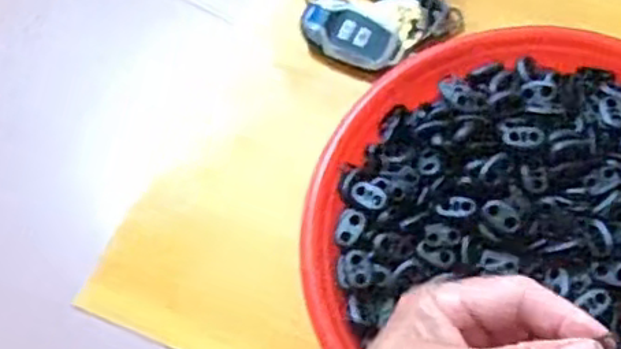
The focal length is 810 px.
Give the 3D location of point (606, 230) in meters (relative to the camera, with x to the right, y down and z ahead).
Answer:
(0.148, 0.028, 0.392)

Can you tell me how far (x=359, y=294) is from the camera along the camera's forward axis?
398 mm

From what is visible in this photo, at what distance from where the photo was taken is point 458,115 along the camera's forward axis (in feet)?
1.382

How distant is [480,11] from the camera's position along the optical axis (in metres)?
0.578

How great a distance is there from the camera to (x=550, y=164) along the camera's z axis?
0.405 m

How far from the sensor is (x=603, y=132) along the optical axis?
0.408 meters

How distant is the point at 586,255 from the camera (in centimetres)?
39.2

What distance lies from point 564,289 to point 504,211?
49 mm

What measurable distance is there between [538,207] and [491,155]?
3.6cm

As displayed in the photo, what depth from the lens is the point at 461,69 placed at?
44.8cm

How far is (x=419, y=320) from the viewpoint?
30.6cm

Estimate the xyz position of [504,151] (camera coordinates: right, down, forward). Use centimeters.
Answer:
(9.8, -1.2, 40.2)

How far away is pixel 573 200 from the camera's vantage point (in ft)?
1.318

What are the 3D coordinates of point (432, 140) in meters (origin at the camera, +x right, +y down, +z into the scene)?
(0.063, -0.017, 0.411)

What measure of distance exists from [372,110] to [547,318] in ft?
0.555

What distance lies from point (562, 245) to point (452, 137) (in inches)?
3.06

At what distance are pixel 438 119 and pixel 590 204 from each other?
0.291 feet

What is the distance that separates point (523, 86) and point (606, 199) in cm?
7.5
